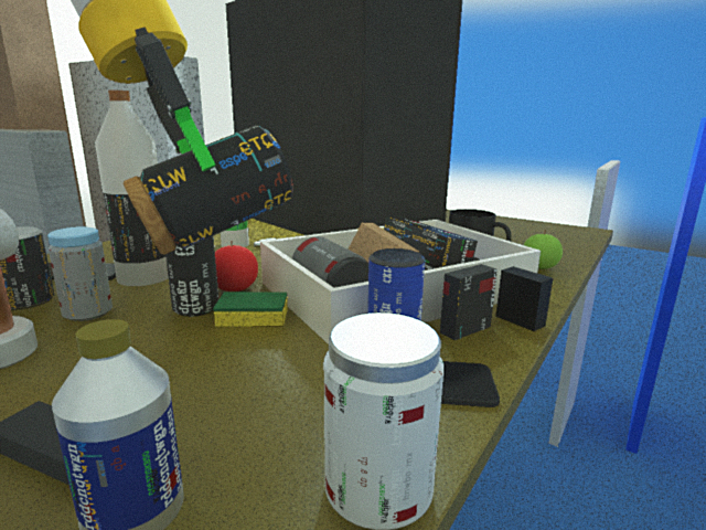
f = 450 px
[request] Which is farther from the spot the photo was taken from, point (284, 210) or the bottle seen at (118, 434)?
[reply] point (284, 210)
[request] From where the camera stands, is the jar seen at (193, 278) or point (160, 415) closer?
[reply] point (160, 415)
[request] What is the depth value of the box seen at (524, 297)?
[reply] 62.3 cm
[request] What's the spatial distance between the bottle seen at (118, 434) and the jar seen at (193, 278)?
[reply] 37.1 cm
